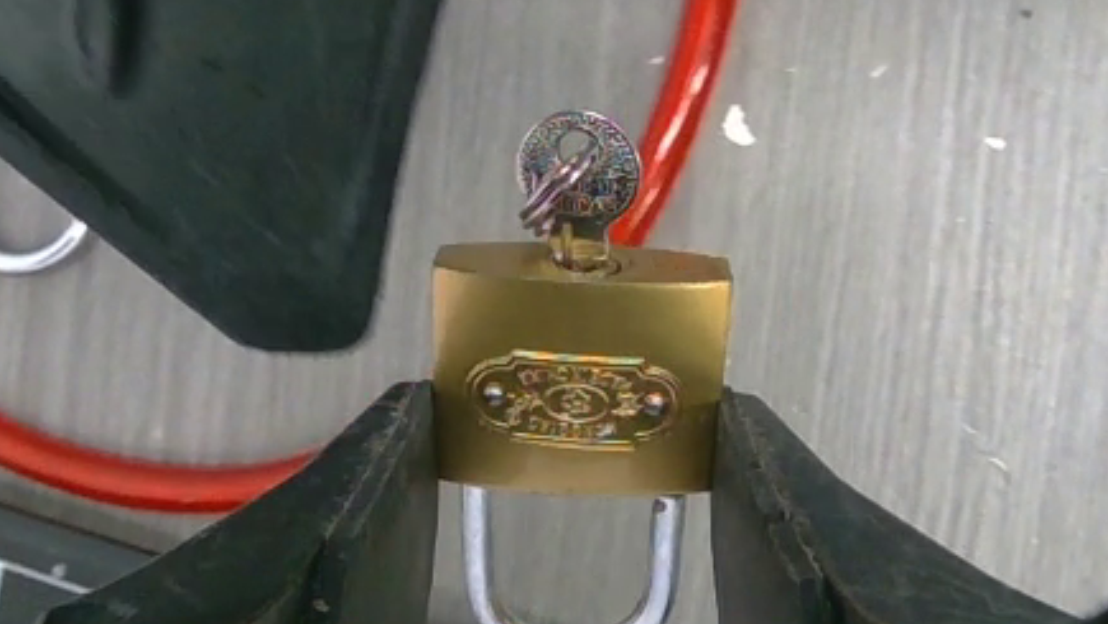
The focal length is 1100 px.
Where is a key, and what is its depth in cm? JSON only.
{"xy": [574, 169], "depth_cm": 13.1}
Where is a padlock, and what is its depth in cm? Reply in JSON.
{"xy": [579, 393], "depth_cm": 13.5}
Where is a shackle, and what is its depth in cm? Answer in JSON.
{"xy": [566, 597], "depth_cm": 29.0}
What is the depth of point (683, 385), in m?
0.136
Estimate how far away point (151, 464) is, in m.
0.311
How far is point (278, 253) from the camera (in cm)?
9.8
